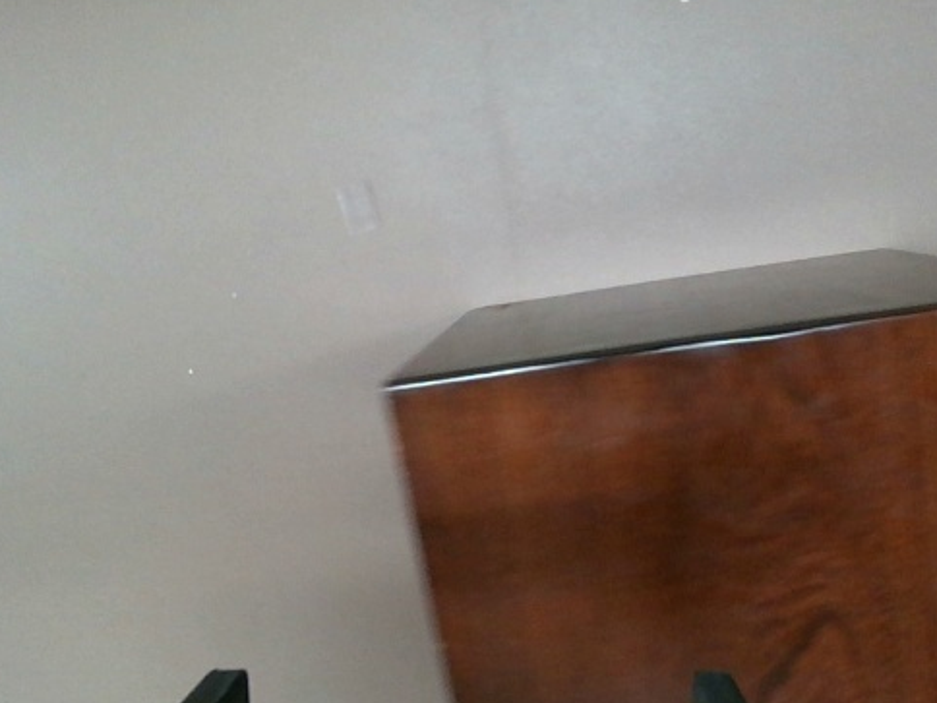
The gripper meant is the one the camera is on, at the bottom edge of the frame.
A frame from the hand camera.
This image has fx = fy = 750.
Q: What direction, left or right, puts the gripper in line with the dark mahogany box @ (765, 572)?
A: right
Q: Estimate how much forward motion is left before the fingertips draw level with the dark mahogany box @ (765, 572). (Unit: centimeters) Leave out the unit.
A: 12.6
